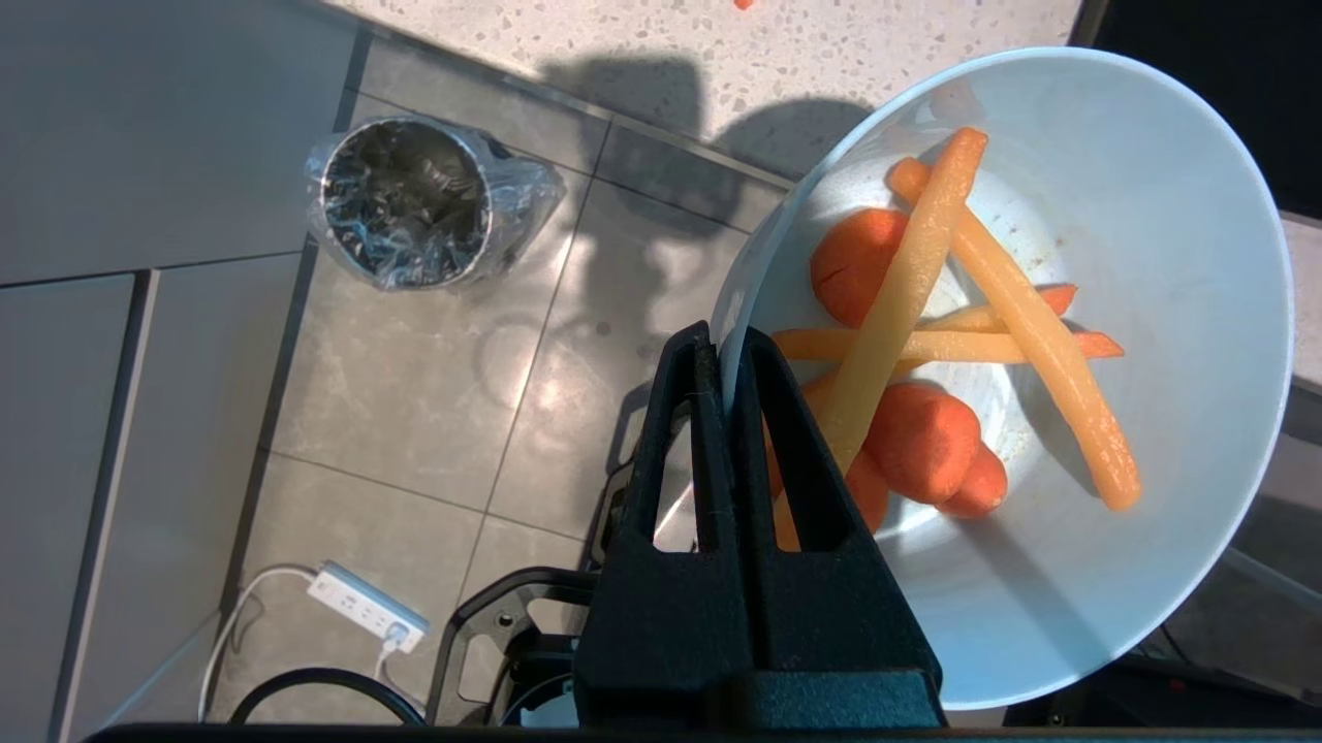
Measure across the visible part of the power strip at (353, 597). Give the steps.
Physical size ≈ 20.7 cm
Endpoints: (316, 575), (421, 638)
Apparent size = √((421 - 316)² + (638 - 575)²) = 122 px
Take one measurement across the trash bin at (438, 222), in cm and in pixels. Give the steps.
Physical size ≈ 18.7 cm
Endpoints: (432, 117), (442, 287)
Apparent size = √((442 - 432)² + (287 - 117)²) = 170 px
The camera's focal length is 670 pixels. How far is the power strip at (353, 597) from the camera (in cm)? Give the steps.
Distance = focal length × physical size / apparent size = 670 × 20.7 / 122 = 113.7 cm
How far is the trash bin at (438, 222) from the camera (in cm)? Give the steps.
Distance = focal length × physical size / apparent size = 670 × 18.7 / 170 = 73.7 cm
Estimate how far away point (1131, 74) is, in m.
0.119
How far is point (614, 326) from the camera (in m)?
1.099
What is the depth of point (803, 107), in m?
0.256
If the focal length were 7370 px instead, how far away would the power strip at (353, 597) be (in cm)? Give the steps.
Distance = focal length × physical size / apparent size = 7370 × 20.7 / 122 = 1250.5 cm
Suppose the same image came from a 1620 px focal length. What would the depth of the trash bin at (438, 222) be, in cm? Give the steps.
Distance = focal length × physical size / apparent size = 1620 × 18.7 / 170 = 178.2 cm
